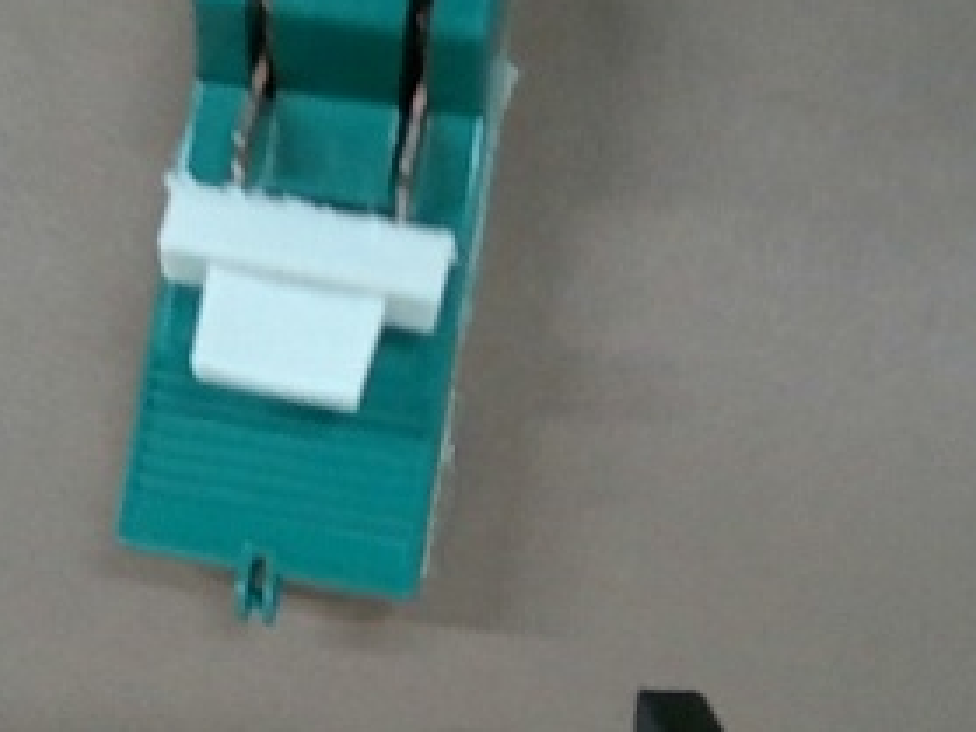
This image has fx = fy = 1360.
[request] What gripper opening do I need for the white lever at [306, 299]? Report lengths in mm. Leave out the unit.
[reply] 25
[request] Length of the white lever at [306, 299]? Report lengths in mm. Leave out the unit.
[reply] 37
